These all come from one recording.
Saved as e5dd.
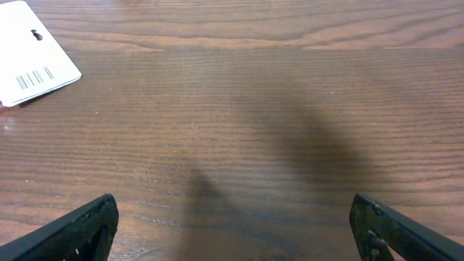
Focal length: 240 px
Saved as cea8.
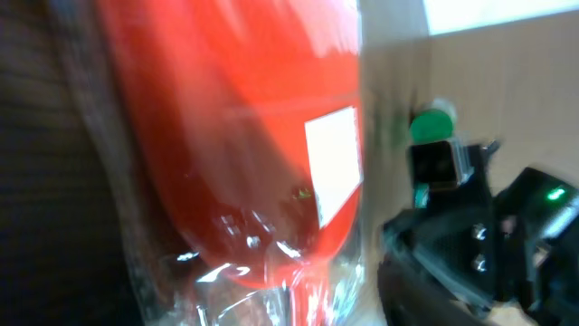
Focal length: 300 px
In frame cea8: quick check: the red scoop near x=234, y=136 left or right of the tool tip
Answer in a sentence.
Pretty sure it's left.
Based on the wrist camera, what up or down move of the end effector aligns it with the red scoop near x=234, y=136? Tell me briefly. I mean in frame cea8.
2.3 centimeters up.
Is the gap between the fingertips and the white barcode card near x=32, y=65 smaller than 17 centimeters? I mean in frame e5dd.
no
